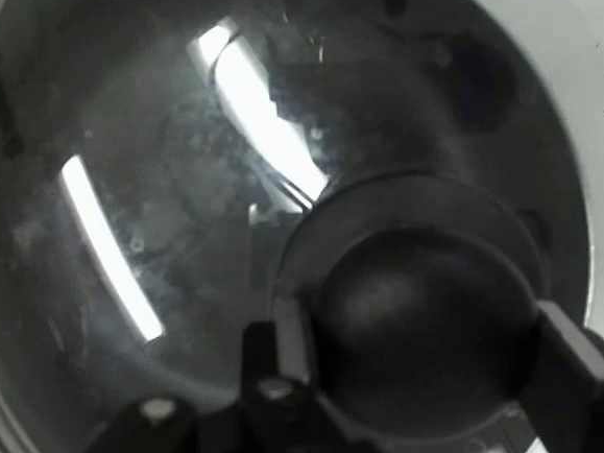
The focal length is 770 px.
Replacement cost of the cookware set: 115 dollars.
Using depth, how far is the knob at pixel (419, 288) from the surface at (195, 440)?
about 6.3 centimetres
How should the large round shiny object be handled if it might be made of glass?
Grip it firmly and set it down gently so that it doesn't crack.
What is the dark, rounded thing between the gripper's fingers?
Probably a black knob
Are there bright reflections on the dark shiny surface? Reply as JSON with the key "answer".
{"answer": "yes"}
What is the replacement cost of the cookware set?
115 dollars
I want to know how far the surface at (305, 294) is from the camera.
about 16.6 centimetres
Camera distance of the knob at pixel (419, 288)?
about 15.8 centimetres
